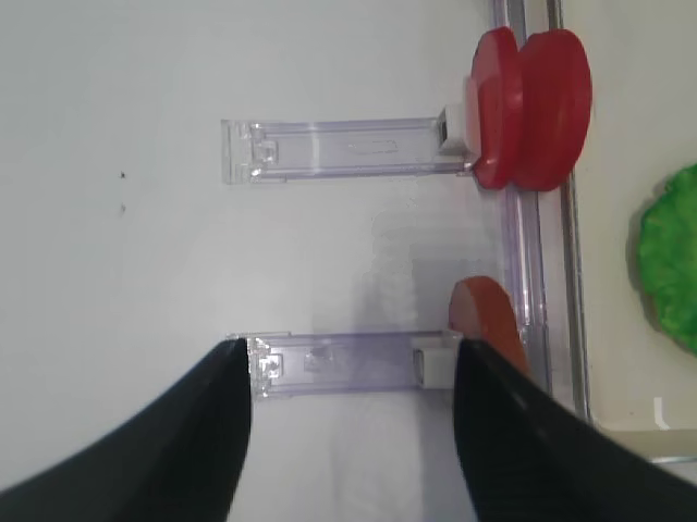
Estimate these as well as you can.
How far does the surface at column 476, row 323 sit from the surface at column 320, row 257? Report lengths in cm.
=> The distance separating the surface at column 320, row 257 and the surface at column 476, row 323 is roughly 11.6 cm.
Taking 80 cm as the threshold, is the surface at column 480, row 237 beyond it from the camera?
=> No.
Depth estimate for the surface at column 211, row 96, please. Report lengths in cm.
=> The distance between the lens and the surface at column 211, row 96 is 32.6 cm.
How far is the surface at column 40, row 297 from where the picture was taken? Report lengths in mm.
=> From the viewpoint of this photo, the surface at column 40, row 297 is 313 mm away.
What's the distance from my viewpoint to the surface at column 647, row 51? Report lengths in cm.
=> The distance between the lens and the surface at column 647, row 51 is 32.8 cm.
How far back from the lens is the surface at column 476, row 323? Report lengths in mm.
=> The distance from the camera to the surface at column 476, row 323 is 230 mm.
